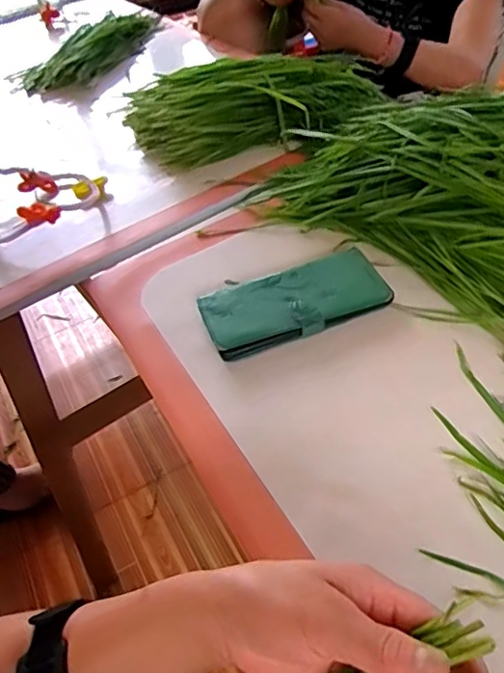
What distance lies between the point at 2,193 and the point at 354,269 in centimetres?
44.0

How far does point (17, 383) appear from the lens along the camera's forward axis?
0.752 metres

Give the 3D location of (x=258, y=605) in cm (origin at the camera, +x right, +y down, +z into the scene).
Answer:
(0.3, 12.9, 27.1)

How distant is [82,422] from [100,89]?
1.706 feet

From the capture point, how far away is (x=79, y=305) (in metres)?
1.645

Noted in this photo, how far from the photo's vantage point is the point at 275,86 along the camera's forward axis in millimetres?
721

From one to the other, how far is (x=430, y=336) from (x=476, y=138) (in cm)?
18.2

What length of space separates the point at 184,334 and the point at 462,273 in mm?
253

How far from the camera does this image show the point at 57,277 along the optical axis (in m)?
0.588

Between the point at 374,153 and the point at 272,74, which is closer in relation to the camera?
the point at 374,153

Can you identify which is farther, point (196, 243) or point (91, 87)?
point (91, 87)

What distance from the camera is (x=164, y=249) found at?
0.608m

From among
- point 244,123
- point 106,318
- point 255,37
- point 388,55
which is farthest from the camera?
point 255,37

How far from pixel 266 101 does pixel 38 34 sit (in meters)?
0.636

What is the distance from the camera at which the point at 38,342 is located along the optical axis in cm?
152.1

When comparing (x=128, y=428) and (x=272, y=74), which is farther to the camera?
(x=128, y=428)

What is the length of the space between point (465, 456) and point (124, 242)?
41.3cm

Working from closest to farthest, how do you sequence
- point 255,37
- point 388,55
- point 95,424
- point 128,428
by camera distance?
1. point 95,424
2. point 388,55
3. point 255,37
4. point 128,428

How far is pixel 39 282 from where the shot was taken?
0.586 meters

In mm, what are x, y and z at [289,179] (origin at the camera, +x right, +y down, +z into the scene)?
(43, -177, 653)

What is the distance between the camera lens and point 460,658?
0.813ft

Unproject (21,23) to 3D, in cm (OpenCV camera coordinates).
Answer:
(-43.9, -59.5, 110.7)

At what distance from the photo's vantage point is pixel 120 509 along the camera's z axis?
120.5cm
